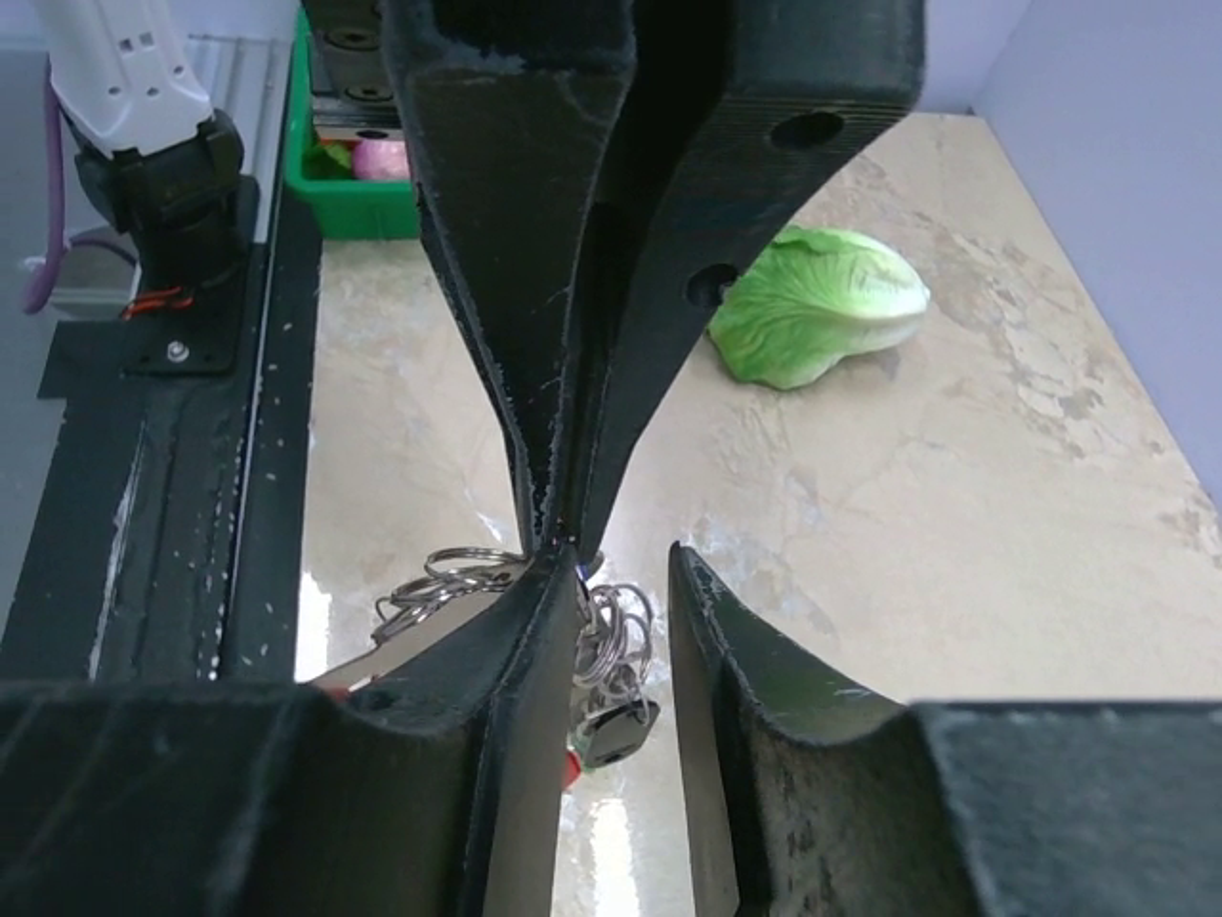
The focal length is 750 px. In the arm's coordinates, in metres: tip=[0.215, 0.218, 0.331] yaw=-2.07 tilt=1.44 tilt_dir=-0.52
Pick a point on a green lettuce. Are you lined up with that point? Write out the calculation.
Green lettuce: pixel (821, 308)
Where the gripper would land if lowered straight down: (618, 560)
Offset right in the picture ≈ 0.189 m
Offset up in the picture ≈ 0.331 m
Picture right, in the arm's axes = (cos(yaw), sin(yaw)) = (cos(-2.07), sin(-2.07)) = (-0.479, -0.878)
Picture up, in the arm's axes = (-sin(yaw), cos(yaw)) = (0.878, -0.479)
Move = offset right * picture right + offset up * picture up = 0.189 * (-0.479, -0.878) + 0.331 * (0.878, -0.479) = (0.200, -0.324) m
Goal = tip + move = (0.215, 0.218) + (0.200, -0.324) = (0.415, -0.106) m
Distance to move = sqrt(0.200^2 + (-0.324)^2) = 0.381 m
Lined up (within 0.02 m)? 0.381 >= 0.02, so no
